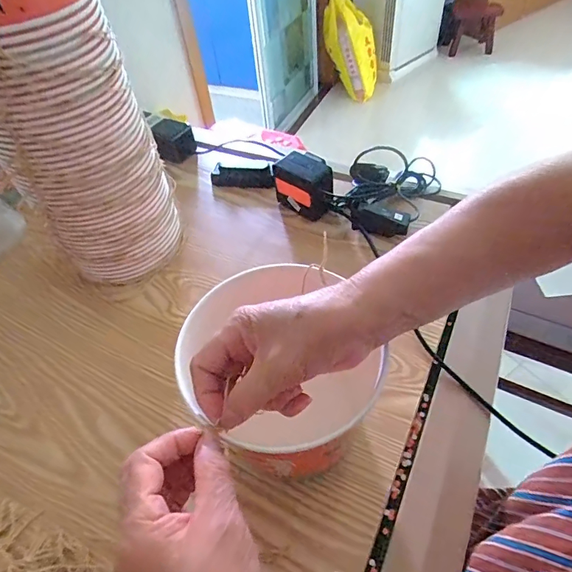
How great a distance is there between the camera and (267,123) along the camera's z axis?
2327mm

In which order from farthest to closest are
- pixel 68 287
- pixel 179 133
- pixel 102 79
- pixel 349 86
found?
pixel 349 86
pixel 179 133
pixel 68 287
pixel 102 79

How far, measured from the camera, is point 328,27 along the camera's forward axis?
2.391m

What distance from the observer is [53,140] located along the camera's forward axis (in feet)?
1.342

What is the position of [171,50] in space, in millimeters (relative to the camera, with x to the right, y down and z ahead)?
(-379, -778, 1387)

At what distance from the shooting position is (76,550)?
35.7 centimetres

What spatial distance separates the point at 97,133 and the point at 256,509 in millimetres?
397

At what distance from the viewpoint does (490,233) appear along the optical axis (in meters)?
0.305

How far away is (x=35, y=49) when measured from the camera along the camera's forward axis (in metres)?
0.359

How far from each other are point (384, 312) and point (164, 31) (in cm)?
144.2

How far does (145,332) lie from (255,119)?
2393mm

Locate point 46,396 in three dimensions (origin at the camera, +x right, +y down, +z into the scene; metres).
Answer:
(-0.264, 0.121, 0.462)

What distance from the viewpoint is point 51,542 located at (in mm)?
363

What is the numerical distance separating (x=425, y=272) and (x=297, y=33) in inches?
95.25

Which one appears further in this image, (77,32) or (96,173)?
(96,173)

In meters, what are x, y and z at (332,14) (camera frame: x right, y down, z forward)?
(0.257, -1.491, 2.304)

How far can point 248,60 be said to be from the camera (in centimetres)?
257.8

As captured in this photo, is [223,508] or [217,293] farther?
[217,293]

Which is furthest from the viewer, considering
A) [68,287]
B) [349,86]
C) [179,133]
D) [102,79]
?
[349,86]

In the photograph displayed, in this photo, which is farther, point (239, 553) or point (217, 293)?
point (217, 293)

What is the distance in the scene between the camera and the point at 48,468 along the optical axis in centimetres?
41.1

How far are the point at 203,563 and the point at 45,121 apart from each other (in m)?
0.392

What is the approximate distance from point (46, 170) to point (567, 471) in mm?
545
